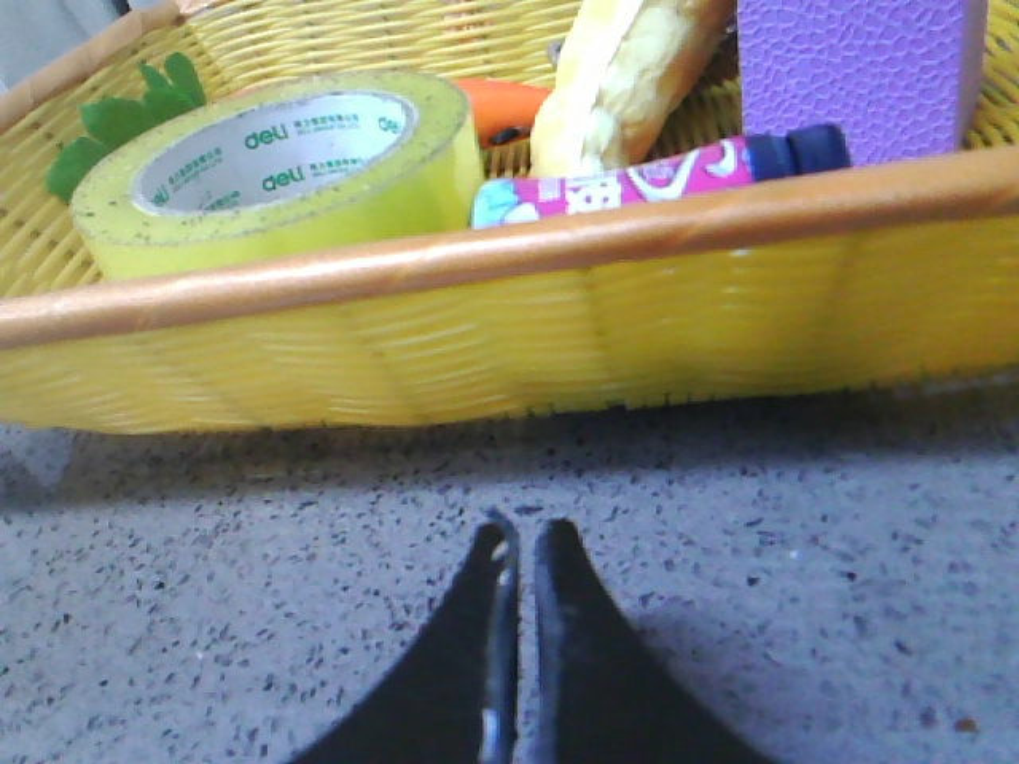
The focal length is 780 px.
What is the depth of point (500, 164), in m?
0.310
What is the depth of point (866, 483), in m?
0.163
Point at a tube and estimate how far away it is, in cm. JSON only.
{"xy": [659, 175], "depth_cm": 16.7}
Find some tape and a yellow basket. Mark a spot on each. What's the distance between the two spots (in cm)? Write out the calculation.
Tape: at (279, 169), depth: about 26.3 cm
Yellow basket: at (480, 253), depth: about 12.4 cm
Gap in the image plane: about 8.8 cm
Depth gap = 26.3 - 12.4 = 13.9 cm
Distance = sqrt(gap in the image plane^2 + depth gap^2) = sqrt(8.8^2 + 13.9^2) = 16.5 cm
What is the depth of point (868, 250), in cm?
12.1
